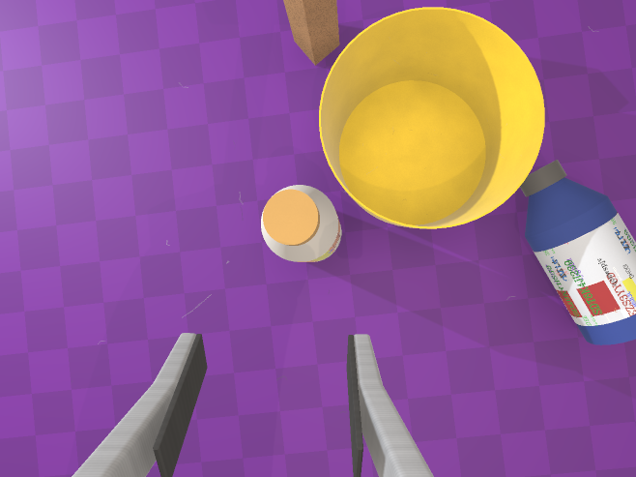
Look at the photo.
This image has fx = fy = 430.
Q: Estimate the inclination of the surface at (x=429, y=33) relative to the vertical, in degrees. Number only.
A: 6
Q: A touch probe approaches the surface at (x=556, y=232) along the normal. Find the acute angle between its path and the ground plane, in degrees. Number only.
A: 46
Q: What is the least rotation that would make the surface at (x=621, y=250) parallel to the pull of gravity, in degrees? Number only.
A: 76
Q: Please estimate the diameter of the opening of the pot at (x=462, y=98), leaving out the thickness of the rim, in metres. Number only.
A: 0.133
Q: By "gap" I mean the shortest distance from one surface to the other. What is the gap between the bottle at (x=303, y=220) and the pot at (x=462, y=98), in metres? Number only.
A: 0.011
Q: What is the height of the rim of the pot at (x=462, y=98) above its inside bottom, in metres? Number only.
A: 0.083
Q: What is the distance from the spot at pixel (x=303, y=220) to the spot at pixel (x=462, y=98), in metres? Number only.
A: 0.193
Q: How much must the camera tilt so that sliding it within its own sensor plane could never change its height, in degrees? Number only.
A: 6
